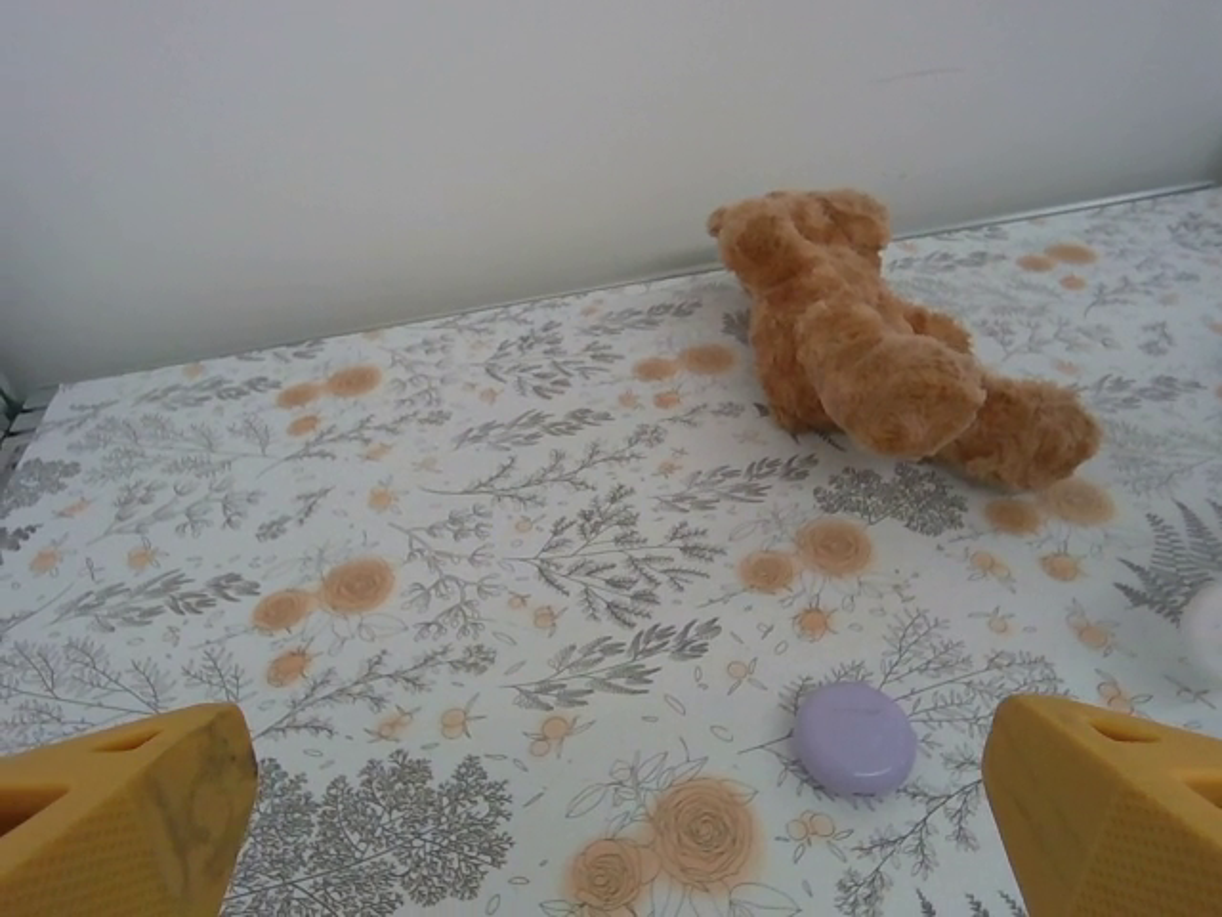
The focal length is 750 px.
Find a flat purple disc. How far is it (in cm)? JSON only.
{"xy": [854, 738], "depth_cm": 31.0}
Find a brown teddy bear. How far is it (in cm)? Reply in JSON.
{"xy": [860, 344], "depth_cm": 39.2}
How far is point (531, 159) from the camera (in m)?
0.62
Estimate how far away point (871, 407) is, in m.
0.37
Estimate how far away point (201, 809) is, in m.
0.08
